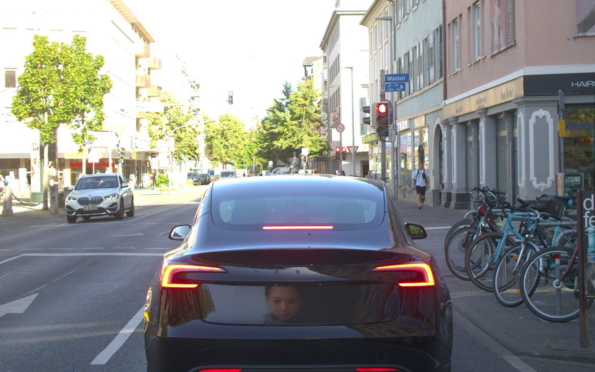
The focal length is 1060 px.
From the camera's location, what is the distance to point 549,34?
27.1 metres

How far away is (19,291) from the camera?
44.3 ft

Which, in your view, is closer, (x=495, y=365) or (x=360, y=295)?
(x=360, y=295)

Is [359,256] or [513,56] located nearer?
[359,256]

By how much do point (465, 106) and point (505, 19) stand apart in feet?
22.0

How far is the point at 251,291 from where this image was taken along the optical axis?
18.6ft

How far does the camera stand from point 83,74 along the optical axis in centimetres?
4447

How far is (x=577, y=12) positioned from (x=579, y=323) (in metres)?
18.4

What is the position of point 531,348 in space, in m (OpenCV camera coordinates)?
(1.97, 1.38, 8.89)

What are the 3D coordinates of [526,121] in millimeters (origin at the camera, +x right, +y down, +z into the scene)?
(6014, -1566, 27618)

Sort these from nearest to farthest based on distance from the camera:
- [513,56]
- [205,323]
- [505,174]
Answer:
[205,323] → [513,56] → [505,174]

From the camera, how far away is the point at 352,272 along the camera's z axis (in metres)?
5.75

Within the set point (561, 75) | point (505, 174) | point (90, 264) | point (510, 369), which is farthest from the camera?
point (505, 174)

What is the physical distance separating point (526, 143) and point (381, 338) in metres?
25.2

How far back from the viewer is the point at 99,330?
32.8ft

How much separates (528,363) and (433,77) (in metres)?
37.5

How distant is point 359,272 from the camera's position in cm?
576

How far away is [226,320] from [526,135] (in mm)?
23074

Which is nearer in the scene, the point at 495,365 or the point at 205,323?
the point at 205,323

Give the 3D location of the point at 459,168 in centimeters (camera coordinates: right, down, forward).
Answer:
(604, -50, 3901)

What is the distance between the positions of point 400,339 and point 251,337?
0.86m

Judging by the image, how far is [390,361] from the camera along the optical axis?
569 cm

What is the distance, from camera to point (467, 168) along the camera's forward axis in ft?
122
